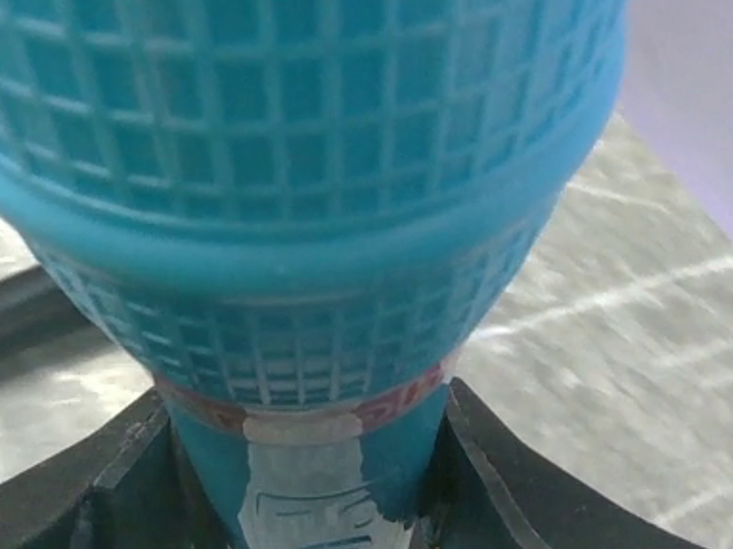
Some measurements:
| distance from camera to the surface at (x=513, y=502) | 0.087 meters |
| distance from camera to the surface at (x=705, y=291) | 0.457 meters |
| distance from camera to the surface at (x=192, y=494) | 0.122 meters |
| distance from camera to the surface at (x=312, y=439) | 0.085 meters |
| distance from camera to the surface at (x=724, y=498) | 0.408 meters |
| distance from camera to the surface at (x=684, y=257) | 0.464 meters |
